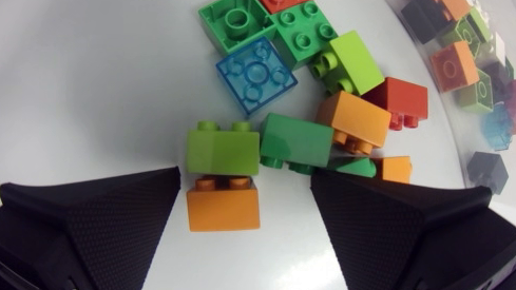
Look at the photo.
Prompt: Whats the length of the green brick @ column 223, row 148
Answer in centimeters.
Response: about 3.1 cm

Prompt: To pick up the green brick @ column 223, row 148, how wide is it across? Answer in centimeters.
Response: about 1.9 cm

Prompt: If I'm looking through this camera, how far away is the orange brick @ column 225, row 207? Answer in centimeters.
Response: about 9.7 cm

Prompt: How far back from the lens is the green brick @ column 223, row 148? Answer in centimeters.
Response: about 10.1 cm

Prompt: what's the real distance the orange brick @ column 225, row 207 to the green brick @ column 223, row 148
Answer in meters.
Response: about 0.026 m

